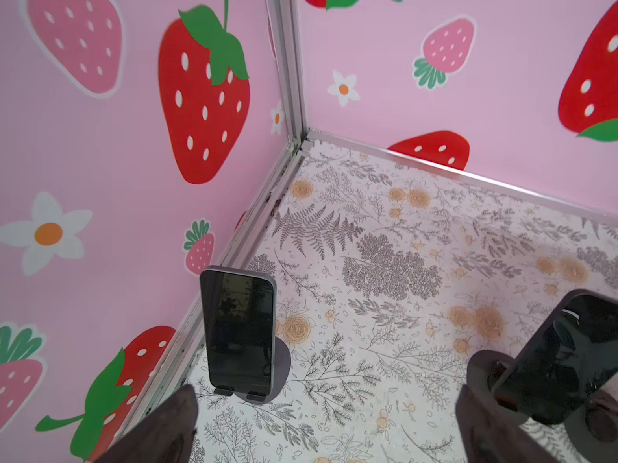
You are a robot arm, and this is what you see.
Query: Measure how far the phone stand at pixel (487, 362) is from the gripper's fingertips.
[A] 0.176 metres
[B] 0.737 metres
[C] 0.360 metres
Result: C
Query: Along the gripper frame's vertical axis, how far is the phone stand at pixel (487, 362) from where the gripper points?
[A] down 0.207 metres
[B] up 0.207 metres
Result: A
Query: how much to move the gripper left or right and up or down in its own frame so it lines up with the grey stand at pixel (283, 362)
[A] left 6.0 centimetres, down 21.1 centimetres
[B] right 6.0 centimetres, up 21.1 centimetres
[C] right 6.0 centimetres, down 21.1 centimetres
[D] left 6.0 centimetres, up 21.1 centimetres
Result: A
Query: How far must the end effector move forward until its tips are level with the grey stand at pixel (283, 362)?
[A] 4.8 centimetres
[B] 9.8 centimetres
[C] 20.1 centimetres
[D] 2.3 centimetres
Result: C
